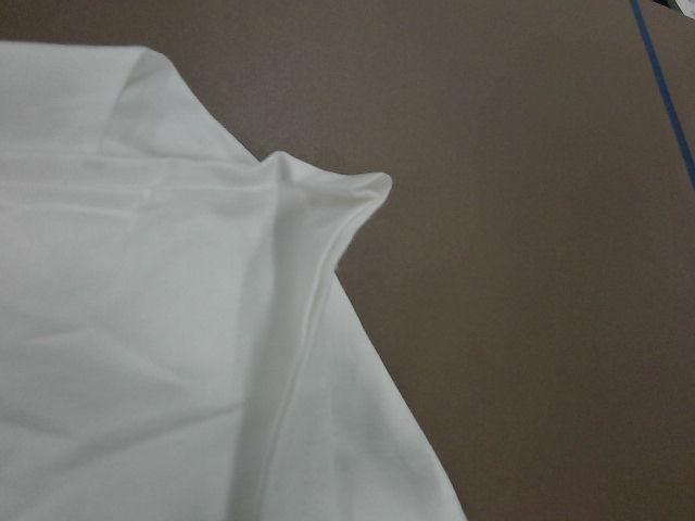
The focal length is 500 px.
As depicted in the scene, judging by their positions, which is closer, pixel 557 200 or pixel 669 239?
pixel 557 200

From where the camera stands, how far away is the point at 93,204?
0.546ft

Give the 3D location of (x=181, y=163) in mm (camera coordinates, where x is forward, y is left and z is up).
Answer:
(185, 61, 35)

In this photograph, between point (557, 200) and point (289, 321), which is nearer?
point (289, 321)

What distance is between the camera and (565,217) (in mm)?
265

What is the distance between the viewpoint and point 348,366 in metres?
0.183

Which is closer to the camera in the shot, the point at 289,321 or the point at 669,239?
the point at 289,321

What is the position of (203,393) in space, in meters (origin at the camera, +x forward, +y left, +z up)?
(0.159, 0.046, -0.043)

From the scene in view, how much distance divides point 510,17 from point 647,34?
0.480 ft

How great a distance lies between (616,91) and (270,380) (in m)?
0.300

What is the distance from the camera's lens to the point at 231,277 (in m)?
0.177

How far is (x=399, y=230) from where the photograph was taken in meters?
0.216

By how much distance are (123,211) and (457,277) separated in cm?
13.6

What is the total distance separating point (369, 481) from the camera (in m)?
0.171

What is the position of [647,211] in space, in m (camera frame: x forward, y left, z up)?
(0.298, -0.178, 0.028)

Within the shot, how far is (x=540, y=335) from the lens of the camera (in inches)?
8.99

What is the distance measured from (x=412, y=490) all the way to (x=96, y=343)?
116 millimetres

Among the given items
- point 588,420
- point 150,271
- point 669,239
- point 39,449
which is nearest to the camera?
point 39,449

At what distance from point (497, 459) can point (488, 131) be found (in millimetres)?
160

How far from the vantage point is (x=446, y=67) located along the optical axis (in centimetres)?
26.7

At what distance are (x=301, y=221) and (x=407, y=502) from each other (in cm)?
10.9

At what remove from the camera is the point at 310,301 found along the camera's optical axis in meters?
0.186

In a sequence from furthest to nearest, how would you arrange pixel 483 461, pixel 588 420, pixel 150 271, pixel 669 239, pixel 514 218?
pixel 669 239
pixel 514 218
pixel 588 420
pixel 483 461
pixel 150 271
